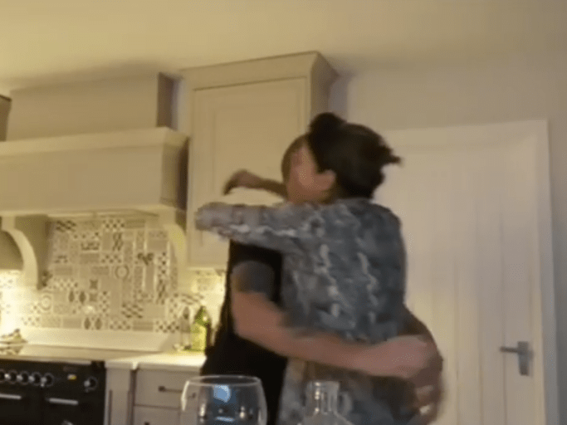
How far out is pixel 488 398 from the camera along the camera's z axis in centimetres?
297

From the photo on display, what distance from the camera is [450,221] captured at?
123 inches

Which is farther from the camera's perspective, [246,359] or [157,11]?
[157,11]

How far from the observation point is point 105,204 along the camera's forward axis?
3267 mm

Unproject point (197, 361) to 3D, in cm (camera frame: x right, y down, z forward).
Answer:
(-38, 66, 297)

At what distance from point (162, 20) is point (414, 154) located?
132 cm

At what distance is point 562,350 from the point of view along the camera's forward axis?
113 inches

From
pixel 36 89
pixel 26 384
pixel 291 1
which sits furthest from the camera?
pixel 36 89

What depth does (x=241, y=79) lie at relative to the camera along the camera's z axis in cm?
320

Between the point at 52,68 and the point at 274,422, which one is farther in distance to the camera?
the point at 52,68

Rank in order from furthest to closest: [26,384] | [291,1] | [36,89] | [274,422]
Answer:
[36,89] → [26,384] → [291,1] → [274,422]

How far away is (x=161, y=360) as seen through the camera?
2969mm

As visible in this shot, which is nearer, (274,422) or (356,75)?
(274,422)

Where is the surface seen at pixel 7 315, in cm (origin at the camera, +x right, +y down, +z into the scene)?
(-158, 59, 382)

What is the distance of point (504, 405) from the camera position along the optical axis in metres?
2.95

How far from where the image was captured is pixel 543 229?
292 cm

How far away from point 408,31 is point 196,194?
1.23 meters

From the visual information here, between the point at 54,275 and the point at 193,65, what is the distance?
1.45 meters

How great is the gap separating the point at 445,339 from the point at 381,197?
725 mm

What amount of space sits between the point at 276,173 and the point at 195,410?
2.33 metres

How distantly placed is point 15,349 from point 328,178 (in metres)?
2.59

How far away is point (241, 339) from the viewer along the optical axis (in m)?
1.25

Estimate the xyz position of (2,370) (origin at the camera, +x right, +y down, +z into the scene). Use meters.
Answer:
(-1.31, 0.74, 3.10)
